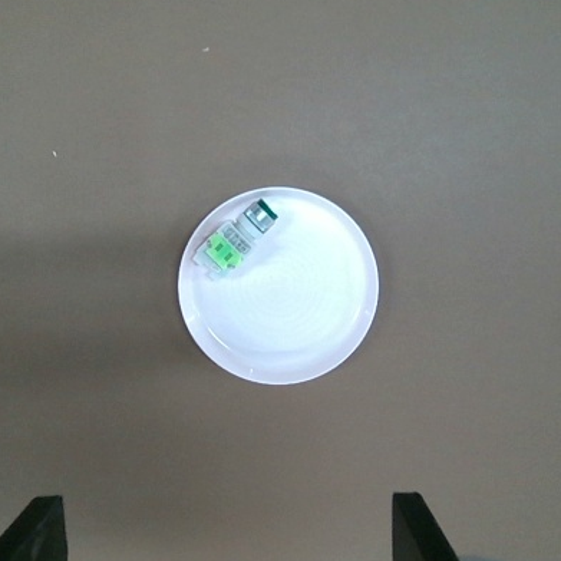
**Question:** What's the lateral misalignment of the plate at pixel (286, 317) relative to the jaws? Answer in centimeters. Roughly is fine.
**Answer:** 3 cm to the right

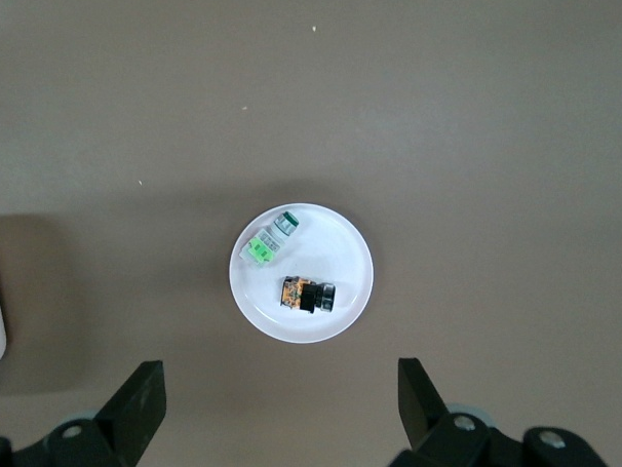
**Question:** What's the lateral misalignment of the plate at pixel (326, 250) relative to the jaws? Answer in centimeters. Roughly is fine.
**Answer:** 4 cm to the right

